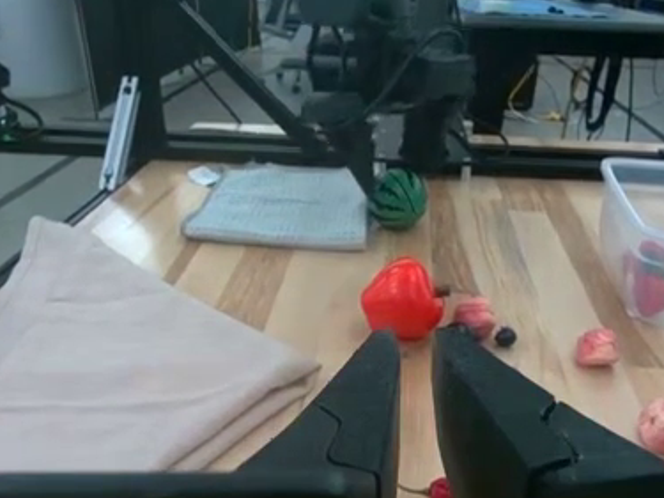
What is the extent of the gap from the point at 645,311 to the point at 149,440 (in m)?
0.37

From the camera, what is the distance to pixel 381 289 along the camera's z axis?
0.41 m

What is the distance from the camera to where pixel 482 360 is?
0.09 m

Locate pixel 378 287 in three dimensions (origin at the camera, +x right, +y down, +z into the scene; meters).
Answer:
(0.034, 0.028, 0.414)

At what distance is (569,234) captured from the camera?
577 mm

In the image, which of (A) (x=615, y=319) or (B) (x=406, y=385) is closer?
(B) (x=406, y=385)

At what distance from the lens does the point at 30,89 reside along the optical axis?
148.50 inches

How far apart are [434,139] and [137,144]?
0.37 metres

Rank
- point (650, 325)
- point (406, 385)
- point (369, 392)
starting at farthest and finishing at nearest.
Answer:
point (650, 325) > point (406, 385) > point (369, 392)

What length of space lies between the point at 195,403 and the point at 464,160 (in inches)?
18.97

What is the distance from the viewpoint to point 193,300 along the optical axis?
1.476ft

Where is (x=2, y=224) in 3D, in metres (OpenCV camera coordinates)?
(-1.414, -0.106, 2.530)

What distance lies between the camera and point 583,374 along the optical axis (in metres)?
0.39

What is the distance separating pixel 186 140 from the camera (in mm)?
790

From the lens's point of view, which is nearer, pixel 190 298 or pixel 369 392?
pixel 369 392

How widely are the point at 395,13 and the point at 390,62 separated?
0.04m

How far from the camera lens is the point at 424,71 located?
51.7 centimetres

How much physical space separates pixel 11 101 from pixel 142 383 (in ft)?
2.00

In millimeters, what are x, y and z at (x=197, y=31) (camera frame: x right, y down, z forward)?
(-158, -258, 688)

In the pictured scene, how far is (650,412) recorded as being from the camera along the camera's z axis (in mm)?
333

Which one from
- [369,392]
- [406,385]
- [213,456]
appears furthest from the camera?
[406,385]

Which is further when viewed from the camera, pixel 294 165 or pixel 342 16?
pixel 294 165

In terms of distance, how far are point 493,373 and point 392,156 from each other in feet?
2.13
